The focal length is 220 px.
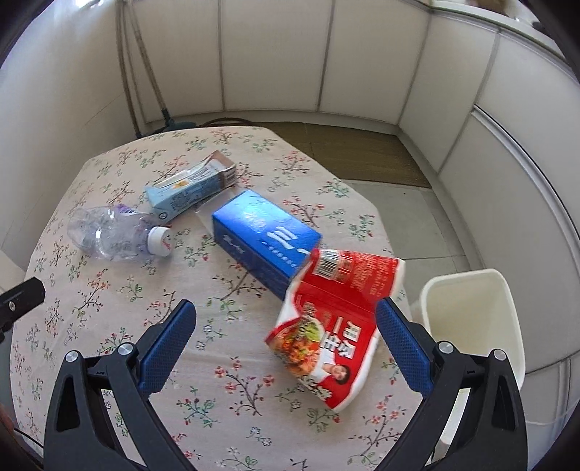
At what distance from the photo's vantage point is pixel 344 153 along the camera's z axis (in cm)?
81.2

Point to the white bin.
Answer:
[474,318]

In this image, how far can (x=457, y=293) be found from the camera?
0.845ft

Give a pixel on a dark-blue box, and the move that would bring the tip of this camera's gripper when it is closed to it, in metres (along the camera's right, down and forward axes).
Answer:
[266, 236], offset (-0.019, -0.040, 0.081)

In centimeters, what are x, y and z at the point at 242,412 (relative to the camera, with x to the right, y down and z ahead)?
(-3.8, 15.3, 15.2)

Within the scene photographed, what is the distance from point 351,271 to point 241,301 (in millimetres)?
110

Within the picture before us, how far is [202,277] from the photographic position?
0.223 m

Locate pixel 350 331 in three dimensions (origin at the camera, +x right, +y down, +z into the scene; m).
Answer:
(0.055, 0.078, 0.174)

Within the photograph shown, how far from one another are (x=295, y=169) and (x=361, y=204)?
120 millimetres

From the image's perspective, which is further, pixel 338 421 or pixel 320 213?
pixel 320 213

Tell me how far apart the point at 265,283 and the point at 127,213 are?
18.1 cm

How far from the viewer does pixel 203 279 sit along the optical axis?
0.730ft

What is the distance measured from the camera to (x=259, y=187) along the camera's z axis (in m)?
0.303

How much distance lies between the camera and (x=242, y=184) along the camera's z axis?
0.304 meters

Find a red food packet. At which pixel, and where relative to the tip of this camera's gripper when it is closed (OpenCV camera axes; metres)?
(337, 325), offset (0.042, 0.036, 0.046)

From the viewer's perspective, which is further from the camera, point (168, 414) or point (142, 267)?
point (142, 267)

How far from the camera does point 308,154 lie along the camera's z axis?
0.785 m

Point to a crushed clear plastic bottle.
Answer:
[116,233]

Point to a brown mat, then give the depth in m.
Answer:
(362,152), 0.829 m

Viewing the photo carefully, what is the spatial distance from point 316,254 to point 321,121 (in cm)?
92.4

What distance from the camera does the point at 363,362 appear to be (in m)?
0.153

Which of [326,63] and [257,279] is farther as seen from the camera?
[326,63]

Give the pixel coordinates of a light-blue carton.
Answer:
[189, 193]
